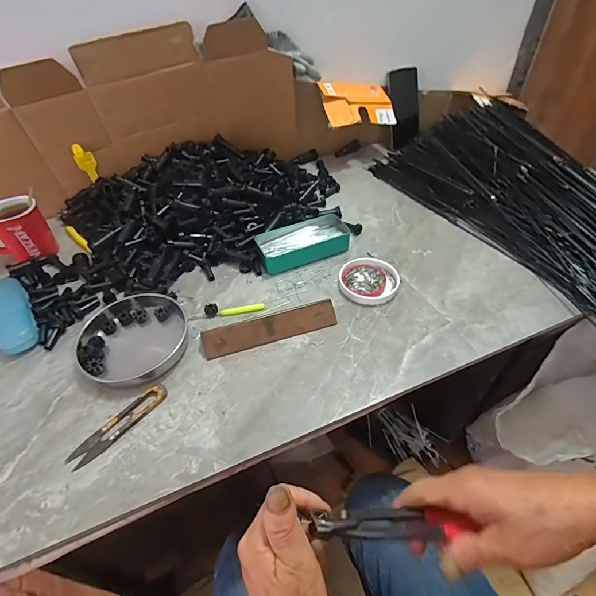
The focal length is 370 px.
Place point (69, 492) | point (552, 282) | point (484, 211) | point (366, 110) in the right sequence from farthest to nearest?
point (366, 110) > point (484, 211) > point (552, 282) > point (69, 492)

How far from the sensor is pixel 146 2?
0.931 meters

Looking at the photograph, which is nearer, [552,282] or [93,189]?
[552,282]

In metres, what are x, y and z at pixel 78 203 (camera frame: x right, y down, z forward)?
(-0.424, -0.183, 0.712)

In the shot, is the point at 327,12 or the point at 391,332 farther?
the point at 327,12

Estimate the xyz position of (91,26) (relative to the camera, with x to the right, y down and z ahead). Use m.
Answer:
(-0.515, -0.677, 0.918)

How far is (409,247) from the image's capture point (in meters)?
0.640

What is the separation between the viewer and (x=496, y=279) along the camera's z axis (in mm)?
583

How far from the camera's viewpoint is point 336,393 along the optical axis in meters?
0.447

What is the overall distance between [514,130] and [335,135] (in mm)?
393

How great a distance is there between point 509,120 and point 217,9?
30.23 inches

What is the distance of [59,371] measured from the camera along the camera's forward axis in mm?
485

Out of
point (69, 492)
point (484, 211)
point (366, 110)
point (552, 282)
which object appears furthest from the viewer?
point (366, 110)

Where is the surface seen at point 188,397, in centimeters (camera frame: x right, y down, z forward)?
(-13.3, 12.1, 44.8)

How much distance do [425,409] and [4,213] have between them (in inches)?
42.29

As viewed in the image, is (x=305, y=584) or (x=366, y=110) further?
(x=366, y=110)

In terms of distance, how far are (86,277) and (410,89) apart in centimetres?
82.1

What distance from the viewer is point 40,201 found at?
73.3 cm

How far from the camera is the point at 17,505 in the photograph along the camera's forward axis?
372mm

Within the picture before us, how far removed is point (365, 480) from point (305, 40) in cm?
98.5

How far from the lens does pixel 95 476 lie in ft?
1.277

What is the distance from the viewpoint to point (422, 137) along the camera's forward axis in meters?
0.827

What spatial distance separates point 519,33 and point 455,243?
2.317 ft
